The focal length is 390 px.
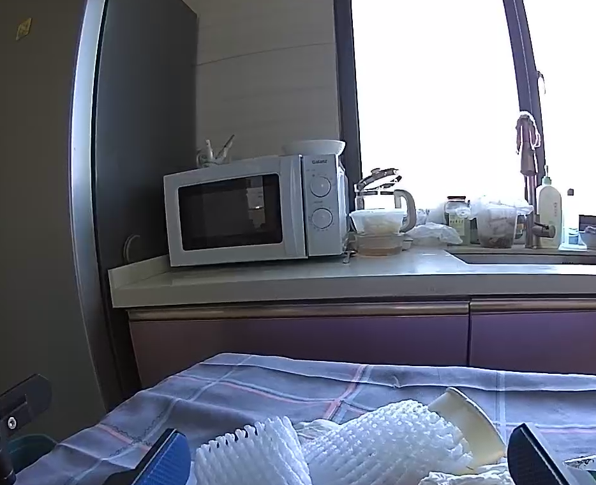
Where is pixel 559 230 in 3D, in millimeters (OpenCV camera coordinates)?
(831, -75, 1068)

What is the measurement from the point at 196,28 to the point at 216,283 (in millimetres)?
1094

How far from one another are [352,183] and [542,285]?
78.7cm

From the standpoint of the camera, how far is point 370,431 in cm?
22.6

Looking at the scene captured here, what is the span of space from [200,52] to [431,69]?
85.2cm

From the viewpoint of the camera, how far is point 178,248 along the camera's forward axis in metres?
1.010

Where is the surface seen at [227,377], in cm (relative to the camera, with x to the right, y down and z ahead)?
(-9.4, 16.9, 47.8)

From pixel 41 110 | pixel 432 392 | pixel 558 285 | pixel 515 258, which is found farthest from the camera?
pixel 515 258

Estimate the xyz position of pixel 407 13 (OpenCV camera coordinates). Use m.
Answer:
(0.384, -0.926, 1.316)

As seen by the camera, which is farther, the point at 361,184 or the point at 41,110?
the point at 361,184

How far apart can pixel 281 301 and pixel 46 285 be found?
21.14 inches

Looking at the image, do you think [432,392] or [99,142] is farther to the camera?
[99,142]

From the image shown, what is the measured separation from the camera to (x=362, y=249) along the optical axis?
3.407 ft

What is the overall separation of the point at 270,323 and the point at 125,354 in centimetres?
38.9

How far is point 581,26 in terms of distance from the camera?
1172 millimetres

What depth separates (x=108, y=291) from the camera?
0.820 m

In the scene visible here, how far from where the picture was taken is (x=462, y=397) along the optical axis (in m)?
0.234

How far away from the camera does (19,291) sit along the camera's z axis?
773mm

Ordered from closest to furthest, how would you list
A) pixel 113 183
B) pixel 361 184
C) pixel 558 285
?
pixel 558 285 < pixel 113 183 < pixel 361 184

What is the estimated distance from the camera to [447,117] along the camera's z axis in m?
1.317

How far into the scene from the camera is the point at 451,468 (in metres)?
0.177

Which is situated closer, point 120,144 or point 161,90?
point 120,144

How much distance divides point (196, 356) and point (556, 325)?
2.462 ft
